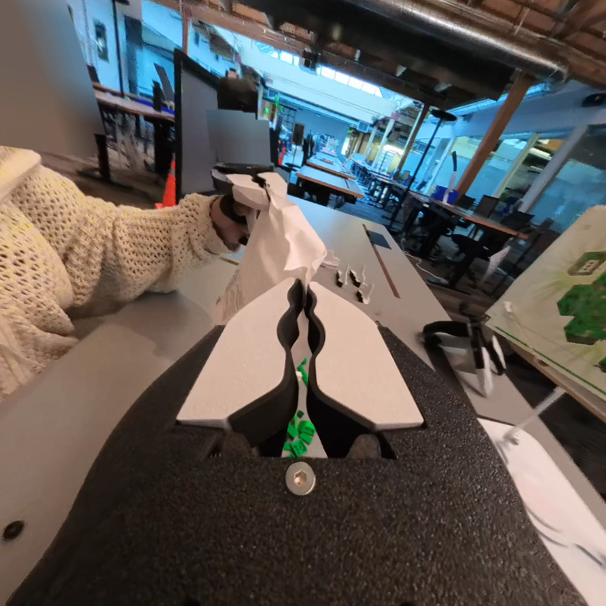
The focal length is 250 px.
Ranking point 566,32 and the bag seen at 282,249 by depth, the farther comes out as point 566,32.
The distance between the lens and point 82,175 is 9.1ft.
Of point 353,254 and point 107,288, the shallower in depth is point 107,288.
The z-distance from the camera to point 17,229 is 0.9ft.
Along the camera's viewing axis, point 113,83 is 15.9ft out.
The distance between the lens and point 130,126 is 10.8ft.
